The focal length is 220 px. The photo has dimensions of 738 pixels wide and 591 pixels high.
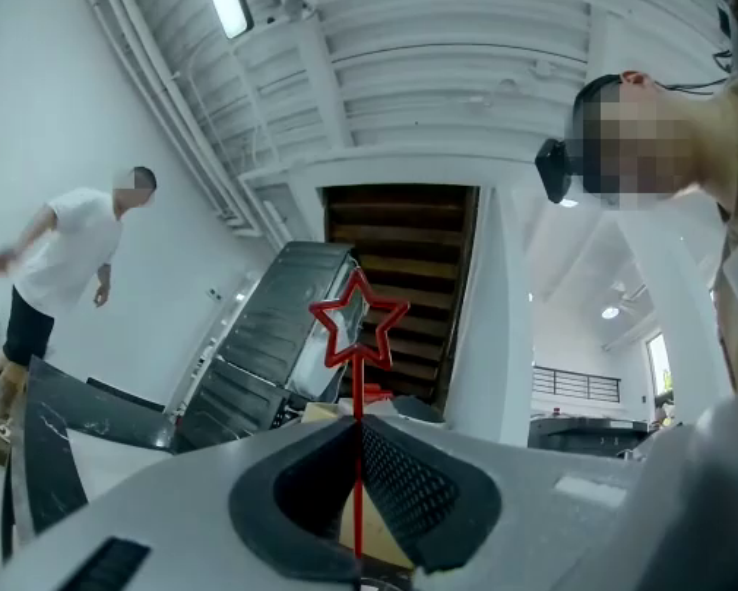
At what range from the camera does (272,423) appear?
29.38 inches

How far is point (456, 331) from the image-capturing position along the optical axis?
6.064ft

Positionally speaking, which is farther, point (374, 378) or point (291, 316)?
point (374, 378)

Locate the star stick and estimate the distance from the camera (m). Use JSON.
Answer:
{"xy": [358, 325], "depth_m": 1.470}

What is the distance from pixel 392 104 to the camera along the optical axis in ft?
4.191

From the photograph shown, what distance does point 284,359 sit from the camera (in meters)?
0.901

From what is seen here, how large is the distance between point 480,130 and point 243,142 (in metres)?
2.087

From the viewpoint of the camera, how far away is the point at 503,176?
4.037 ft

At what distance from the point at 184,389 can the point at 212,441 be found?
6.378 ft

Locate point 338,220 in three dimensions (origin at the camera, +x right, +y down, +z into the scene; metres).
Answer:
(-0.289, -0.721, 2.033)

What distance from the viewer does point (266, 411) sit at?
0.772 m

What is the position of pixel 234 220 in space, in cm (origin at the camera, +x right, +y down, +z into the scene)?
(-153.3, -87.9, 222.1)

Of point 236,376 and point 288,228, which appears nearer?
point 236,376

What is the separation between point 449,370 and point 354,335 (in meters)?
1.198

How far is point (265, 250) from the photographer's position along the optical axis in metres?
2.957

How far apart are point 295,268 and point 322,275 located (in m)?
0.189

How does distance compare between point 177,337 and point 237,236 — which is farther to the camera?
point 237,236

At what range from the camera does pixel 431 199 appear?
1649 mm
